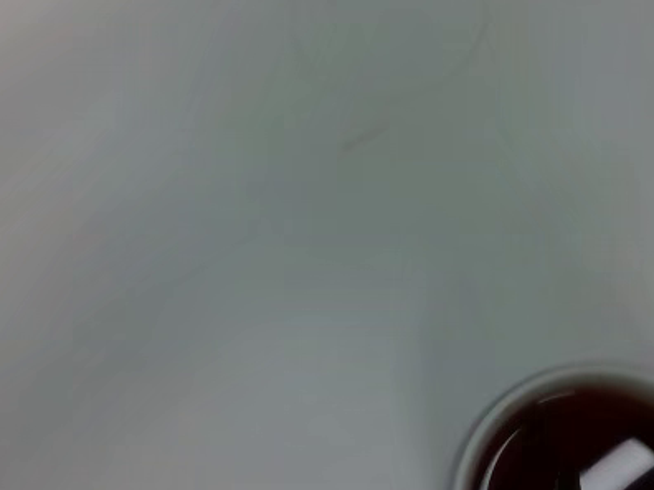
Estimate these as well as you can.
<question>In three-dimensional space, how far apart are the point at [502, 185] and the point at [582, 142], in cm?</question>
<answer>roughly 3.4 centimeters</answer>
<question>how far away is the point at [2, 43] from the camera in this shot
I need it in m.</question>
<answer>roughly 0.431 meters</answer>
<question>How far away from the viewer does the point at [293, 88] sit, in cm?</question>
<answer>roughly 39.9 centimeters</answer>
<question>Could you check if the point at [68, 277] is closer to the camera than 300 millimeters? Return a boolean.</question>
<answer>false</answer>
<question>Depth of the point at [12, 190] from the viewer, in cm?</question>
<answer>roughly 41.1 centimeters</answer>
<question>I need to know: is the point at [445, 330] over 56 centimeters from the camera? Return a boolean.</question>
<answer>false</answer>
